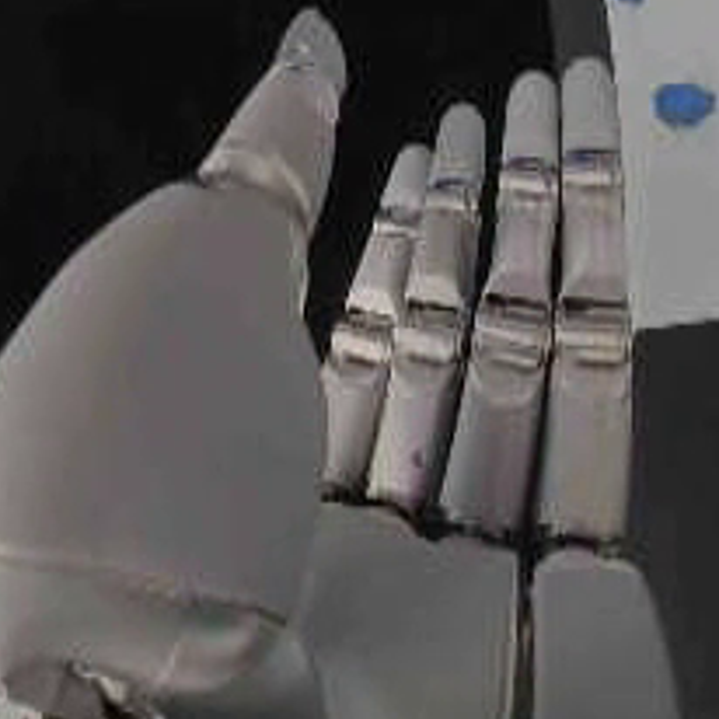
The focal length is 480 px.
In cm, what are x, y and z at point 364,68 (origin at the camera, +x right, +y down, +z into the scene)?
(1.8, -37.8, 72.1)

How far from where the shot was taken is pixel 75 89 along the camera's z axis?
0.70 metres

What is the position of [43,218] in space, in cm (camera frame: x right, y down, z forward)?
(-54.8, -17.9, 69.5)

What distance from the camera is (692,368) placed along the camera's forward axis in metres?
0.21

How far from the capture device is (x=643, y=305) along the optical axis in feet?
0.81

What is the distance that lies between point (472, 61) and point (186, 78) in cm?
49.2

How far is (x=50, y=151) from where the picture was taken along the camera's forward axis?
2.278ft

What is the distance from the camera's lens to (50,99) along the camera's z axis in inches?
27.30

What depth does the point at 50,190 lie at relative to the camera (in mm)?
695

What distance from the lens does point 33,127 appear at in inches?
27.22

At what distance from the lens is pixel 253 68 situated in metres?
0.70

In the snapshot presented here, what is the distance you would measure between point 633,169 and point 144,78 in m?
0.76

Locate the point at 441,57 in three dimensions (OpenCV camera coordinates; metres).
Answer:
(0.149, -0.392, 0.725)

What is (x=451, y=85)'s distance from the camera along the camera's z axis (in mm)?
723
